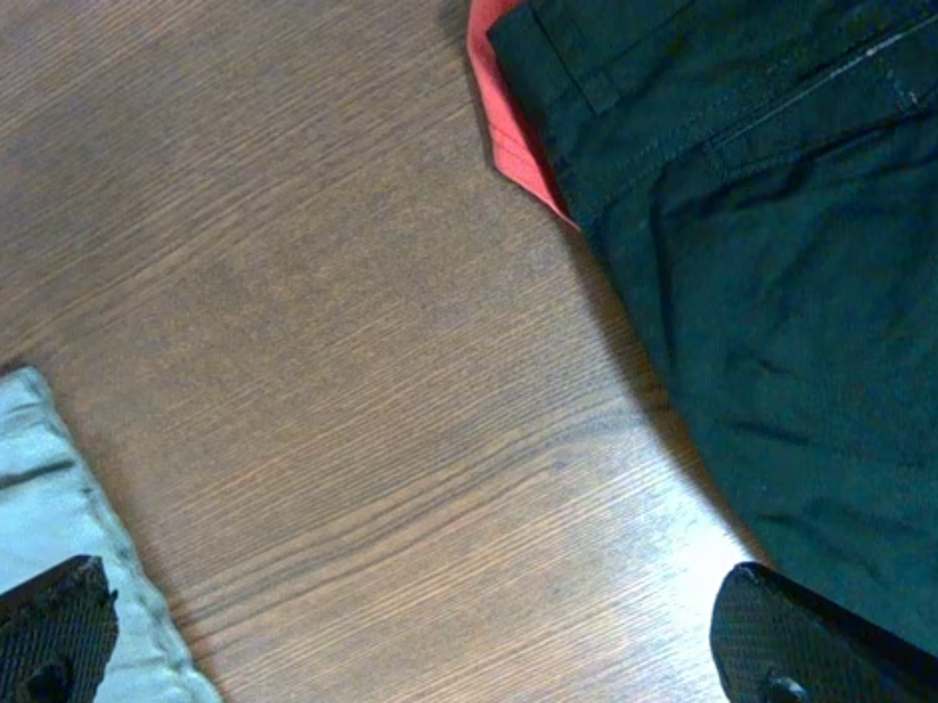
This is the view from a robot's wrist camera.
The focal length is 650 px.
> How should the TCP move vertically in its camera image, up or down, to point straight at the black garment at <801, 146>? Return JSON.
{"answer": "up"}
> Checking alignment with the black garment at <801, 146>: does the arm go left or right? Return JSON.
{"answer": "right"}
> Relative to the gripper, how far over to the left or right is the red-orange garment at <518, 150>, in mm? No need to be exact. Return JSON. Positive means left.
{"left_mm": -47}
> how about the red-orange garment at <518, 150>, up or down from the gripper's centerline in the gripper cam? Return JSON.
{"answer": "up"}
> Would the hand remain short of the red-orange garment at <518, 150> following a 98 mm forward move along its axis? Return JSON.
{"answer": true}
